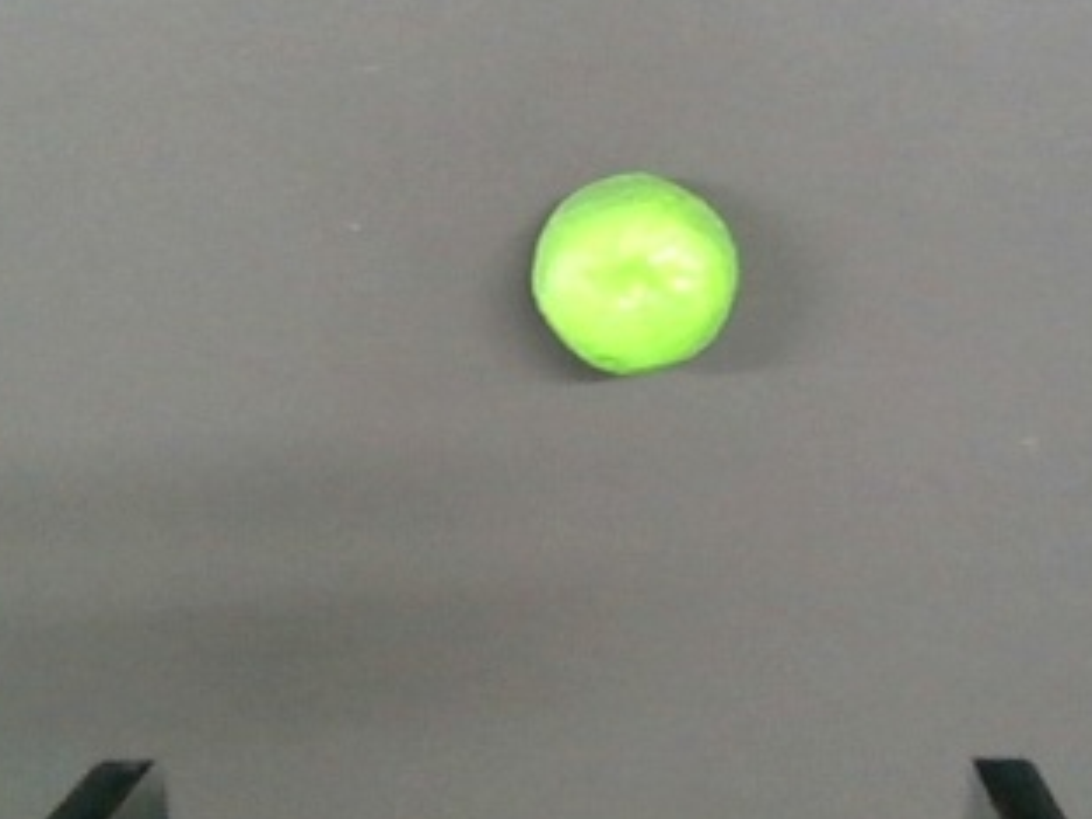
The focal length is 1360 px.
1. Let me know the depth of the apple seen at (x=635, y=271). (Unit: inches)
18.7 inches
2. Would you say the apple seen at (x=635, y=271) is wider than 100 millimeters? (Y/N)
N
